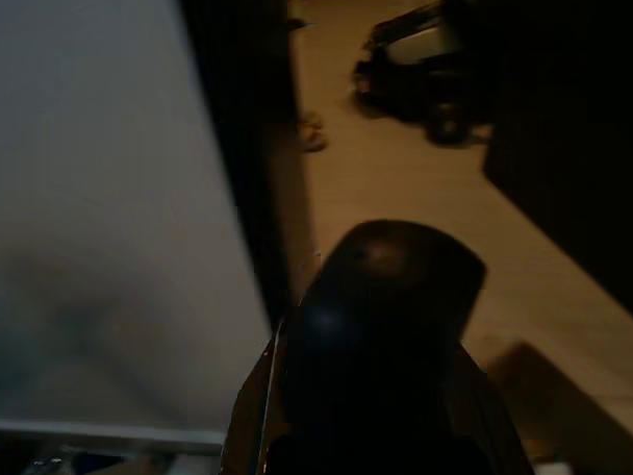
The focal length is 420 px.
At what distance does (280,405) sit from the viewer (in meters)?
0.072

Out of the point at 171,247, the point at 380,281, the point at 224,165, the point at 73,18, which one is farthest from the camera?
the point at 171,247

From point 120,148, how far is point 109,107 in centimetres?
2.9

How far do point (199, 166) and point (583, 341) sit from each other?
87.7 cm

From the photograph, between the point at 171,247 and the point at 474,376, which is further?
the point at 171,247

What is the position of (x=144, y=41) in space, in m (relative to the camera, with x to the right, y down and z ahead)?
(-0.087, -0.099, 0.213)

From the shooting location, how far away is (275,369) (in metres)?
0.078

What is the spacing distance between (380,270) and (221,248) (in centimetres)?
26.6

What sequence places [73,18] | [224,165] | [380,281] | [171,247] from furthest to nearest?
1. [171,247]
2. [224,165]
3. [73,18]
4. [380,281]

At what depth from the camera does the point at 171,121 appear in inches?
9.73

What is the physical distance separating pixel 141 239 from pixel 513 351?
76.6cm

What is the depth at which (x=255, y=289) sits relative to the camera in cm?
36.2

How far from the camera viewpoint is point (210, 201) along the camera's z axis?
293 mm

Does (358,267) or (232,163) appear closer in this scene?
(358,267)

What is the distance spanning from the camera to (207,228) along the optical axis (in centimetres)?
31.3

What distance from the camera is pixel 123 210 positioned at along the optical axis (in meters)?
0.305

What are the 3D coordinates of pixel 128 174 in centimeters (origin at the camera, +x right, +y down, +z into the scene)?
(-12.4, -4.2, 27.9)

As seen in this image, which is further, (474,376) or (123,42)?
(123,42)

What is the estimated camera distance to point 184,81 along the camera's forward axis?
0.228 m

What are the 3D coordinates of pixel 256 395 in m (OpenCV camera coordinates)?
(-0.011, 0.028, 0.075)

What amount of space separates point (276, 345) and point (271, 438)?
0.019m

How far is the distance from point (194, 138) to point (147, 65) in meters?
0.048

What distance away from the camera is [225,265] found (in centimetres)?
34.2
